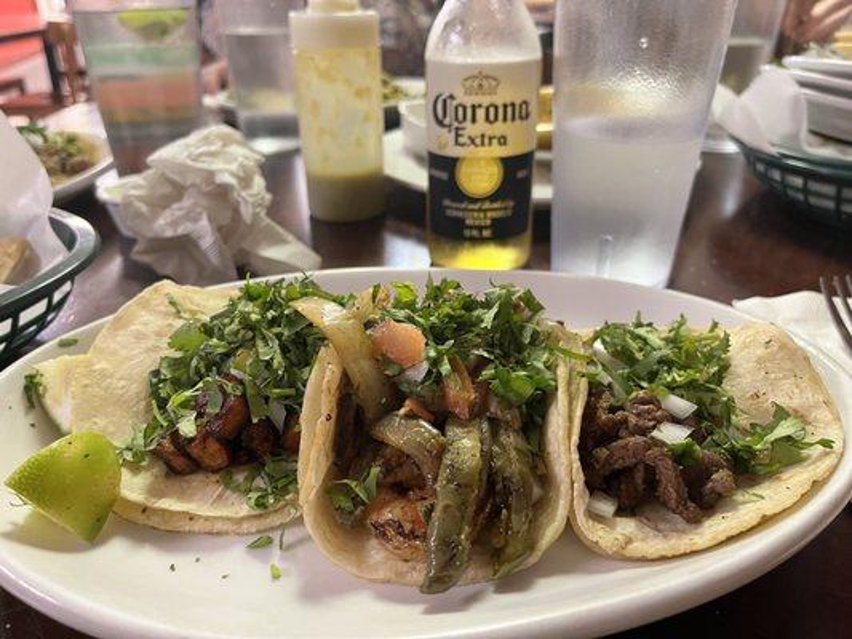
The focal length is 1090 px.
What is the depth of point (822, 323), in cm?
58.7
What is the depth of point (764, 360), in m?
0.512
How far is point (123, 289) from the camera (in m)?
0.710
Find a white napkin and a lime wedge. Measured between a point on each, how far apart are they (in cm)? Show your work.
White napkin: pixel (207, 211), depth: about 71.5 cm
Lime wedge: pixel (72, 483), depth: about 44.7 cm
Difference across the image: about 13.8 cm
Depth difference = 71.5 - 44.7 = 26.8 cm
Distance = sqrt(difference across the image^2 + depth difference^2) = sqrt(13.8^2 + 26.8^2) = 30.1 cm
